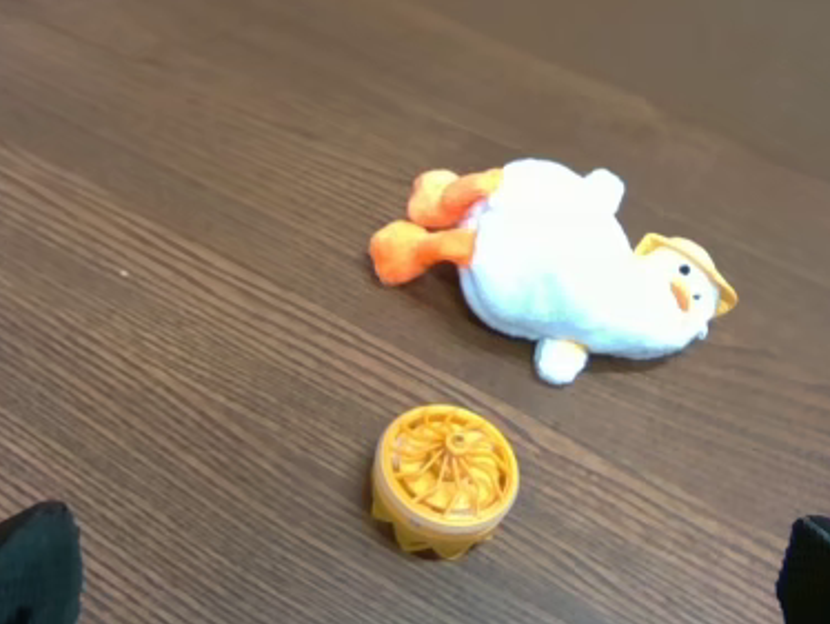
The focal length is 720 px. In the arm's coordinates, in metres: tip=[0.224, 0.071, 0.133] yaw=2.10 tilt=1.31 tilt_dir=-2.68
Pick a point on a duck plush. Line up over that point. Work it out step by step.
Duck plush: pixel (582, 294)
Spot straight below the gripper: below the picture
Offset right in the picture: about 0.091 m
Offset up in the picture: about 0.181 m
Picture right, in the arm's axes = (cos(yaw), sin(yaw)) = (cos(2.10), sin(2.10)) = (-0.505, 0.863)
Picture up, in the arm's axes = (-sin(yaw), cos(yaw)) = (-0.863, -0.505)
Move = offset right * picture right + offset up * picture up = 0.091 * (-0.505, 0.863) + 0.181 * (-0.863, -0.505) = (-0.202, -0.013) m
Goal = tip + move = (0.224, 0.071) + (-0.202, -0.013) = (0.022, 0.058) m
Distance to move = sqrt((-0.202)^2 + (-0.013)^2) = 0.202 m
Already lined up (within 0.02 m)? 0.202 >= 0.02, so no
